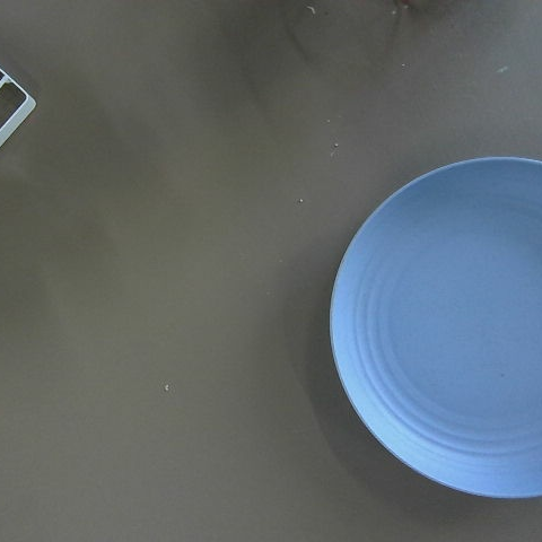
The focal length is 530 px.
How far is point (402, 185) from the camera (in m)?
0.387
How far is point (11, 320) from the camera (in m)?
0.409
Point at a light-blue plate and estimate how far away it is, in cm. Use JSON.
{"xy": [447, 304], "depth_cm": 37.5}
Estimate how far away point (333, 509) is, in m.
0.378
